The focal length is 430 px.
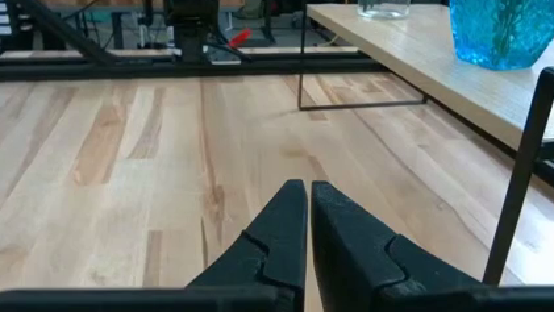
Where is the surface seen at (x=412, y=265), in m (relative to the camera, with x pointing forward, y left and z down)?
(0.066, -0.020, 0.016)

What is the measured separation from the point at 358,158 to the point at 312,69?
316 mm

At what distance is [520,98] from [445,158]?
0.240 meters

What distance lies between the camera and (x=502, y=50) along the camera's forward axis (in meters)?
0.300

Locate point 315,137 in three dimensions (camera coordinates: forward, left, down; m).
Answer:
(0.531, -0.047, -0.023)

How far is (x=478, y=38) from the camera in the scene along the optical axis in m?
0.309

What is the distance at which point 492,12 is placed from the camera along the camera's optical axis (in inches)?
11.33

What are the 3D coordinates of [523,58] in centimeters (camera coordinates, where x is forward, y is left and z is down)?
(30.6, -17.9, -7.1)

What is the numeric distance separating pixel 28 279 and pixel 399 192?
1.072 ft

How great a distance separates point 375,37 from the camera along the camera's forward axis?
1.308 ft

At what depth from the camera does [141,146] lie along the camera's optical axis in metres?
0.493

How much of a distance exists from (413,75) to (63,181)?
1.116 ft

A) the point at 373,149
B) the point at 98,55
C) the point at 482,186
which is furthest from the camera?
the point at 98,55

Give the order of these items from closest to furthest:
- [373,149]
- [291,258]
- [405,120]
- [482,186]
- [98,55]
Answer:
[291,258], [482,186], [373,149], [405,120], [98,55]

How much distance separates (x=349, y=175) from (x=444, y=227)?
110 mm

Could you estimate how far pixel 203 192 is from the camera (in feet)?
1.366

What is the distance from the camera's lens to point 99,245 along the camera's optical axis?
1.130ft

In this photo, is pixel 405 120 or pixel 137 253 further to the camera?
pixel 405 120

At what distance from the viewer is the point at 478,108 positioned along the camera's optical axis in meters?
0.249

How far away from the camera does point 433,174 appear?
0.464 meters

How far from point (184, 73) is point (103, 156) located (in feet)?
0.916

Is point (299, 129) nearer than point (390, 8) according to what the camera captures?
No

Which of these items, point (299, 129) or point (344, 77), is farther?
point (344, 77)
